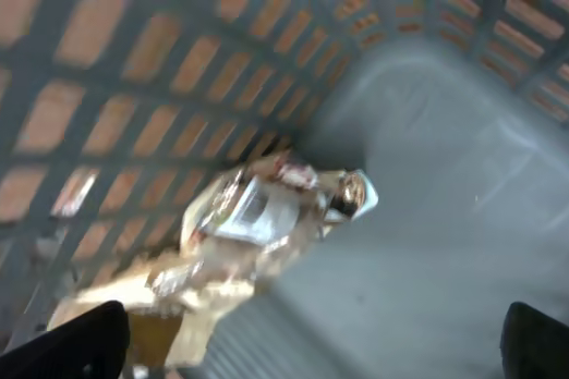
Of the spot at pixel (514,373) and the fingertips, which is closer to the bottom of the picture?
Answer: The spot at pixel (514,373).
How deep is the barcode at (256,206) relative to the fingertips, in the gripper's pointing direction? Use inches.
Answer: 5in.
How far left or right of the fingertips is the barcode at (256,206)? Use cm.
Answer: Left: 3cm.
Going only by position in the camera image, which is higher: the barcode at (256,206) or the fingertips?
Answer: The barcode at (256,206).
